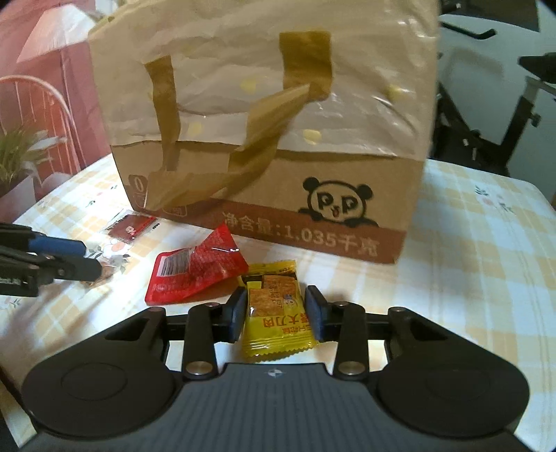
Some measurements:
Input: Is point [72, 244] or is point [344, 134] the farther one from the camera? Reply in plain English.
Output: Point [72, 244] is further away.
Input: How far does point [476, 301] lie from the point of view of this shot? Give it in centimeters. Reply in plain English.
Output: Close to 14.0 cm.
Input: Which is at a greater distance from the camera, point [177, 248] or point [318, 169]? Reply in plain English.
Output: It would be point [177, 248].
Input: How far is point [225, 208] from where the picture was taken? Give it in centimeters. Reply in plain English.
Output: Approximately 21.0 cm.
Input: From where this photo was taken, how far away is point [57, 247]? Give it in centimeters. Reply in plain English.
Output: That's 17.2 cm.
